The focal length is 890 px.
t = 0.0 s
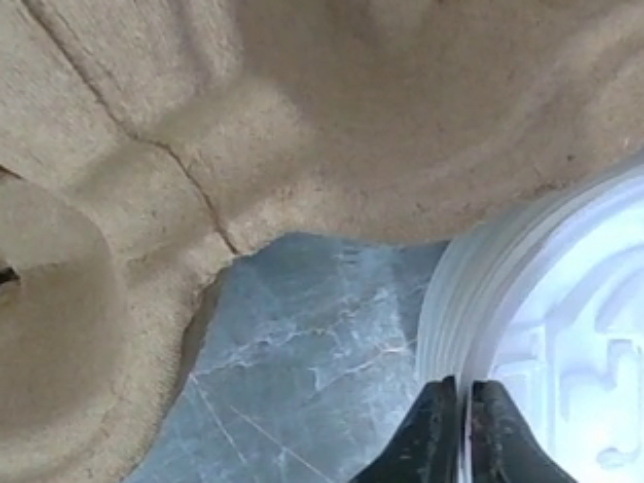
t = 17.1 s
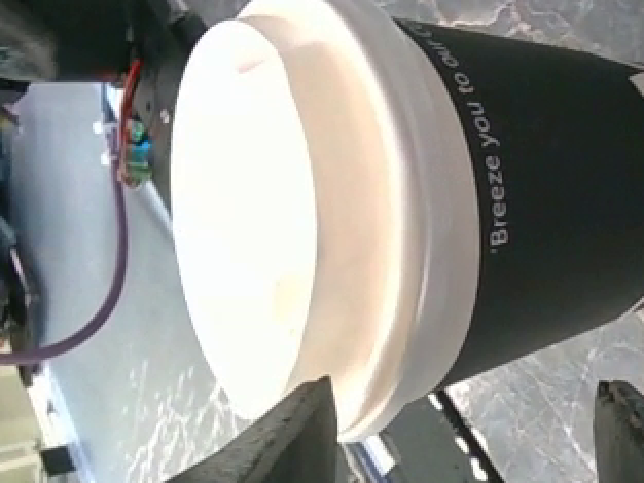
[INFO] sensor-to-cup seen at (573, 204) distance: 17 centimetres.
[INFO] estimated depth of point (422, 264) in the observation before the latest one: 20 centimetres.
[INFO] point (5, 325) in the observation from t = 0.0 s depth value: 15 centimetres.
